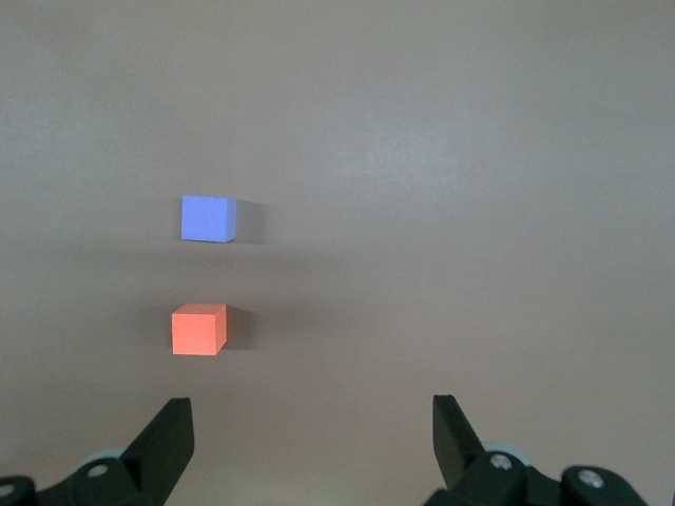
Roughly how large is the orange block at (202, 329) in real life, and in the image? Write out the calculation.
Real span ~ 7.5 cm
Edge pixels: (172, 329), (226, 329)
Apparent span = 226 - 172 = 54 px
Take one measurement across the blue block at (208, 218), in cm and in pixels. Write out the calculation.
Real span ~ 5.9 cm
Edge pixels: (207, 240), (210, 197)
Apparent span = sqrt((210 - 207)**2 + (240 - 197)**2) = 43 px
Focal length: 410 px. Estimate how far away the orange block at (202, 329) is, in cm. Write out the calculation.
Distance from the camera = focal length * real span / apparent span = 410 * 7.5 / 54 = 56.9 cm
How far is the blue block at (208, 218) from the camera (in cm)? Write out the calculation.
Distance from the camera = focal length * real span / apparent span = 410 * 5.9 / 43 = 56.3 cm
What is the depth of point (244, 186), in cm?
60.6
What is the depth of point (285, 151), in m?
0.599
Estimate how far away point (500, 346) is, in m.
0.646
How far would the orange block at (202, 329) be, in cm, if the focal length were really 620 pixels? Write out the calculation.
Distance from the camera = focal length * real span / apparent span = 620 * 7.5 / 54 = 86.1 cm
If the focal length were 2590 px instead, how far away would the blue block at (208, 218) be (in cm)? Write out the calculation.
Distance from the camera = focal length * real span / apparent span = 2590 * 5.9 / 43 = 355.4 cm
